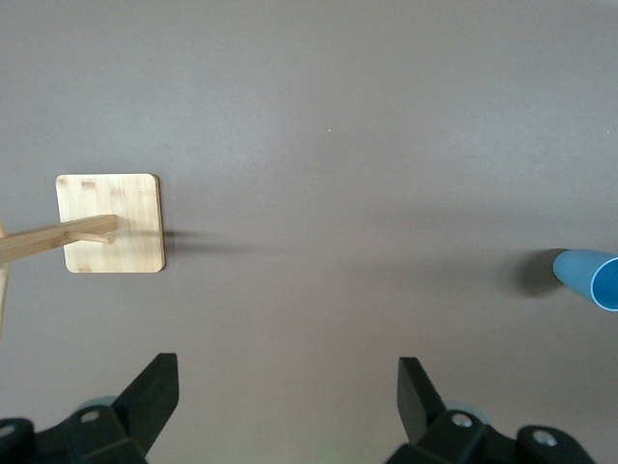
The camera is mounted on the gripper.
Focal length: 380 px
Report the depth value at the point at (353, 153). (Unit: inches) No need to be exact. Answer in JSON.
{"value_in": 23}
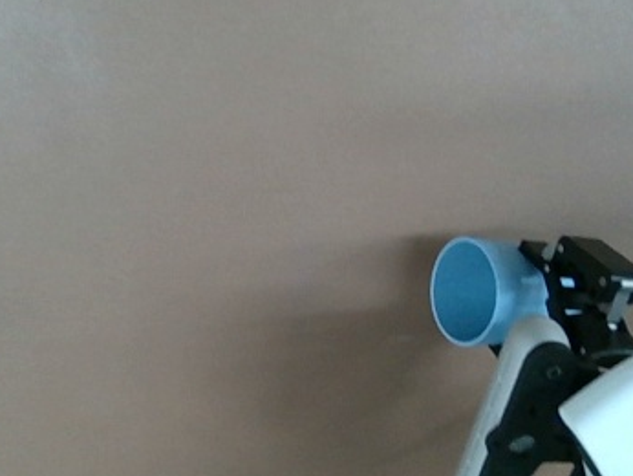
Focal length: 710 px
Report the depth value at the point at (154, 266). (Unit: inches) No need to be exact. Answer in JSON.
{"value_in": 21}
